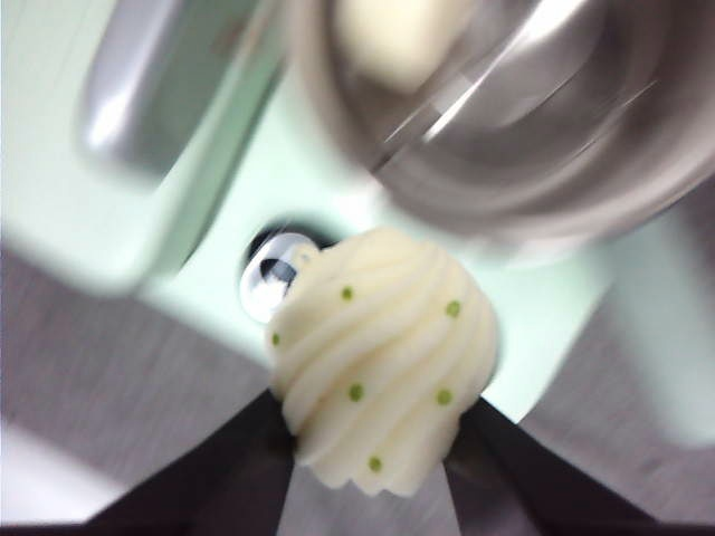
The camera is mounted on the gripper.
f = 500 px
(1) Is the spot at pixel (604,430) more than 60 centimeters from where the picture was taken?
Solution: No
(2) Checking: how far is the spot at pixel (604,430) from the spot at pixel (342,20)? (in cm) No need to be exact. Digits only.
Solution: 26
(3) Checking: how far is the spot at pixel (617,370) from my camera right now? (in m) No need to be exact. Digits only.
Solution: 0.29
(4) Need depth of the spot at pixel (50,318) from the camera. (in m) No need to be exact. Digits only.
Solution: 0.32
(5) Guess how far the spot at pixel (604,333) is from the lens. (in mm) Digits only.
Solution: 286
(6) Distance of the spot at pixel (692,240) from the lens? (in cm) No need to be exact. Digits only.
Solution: 28
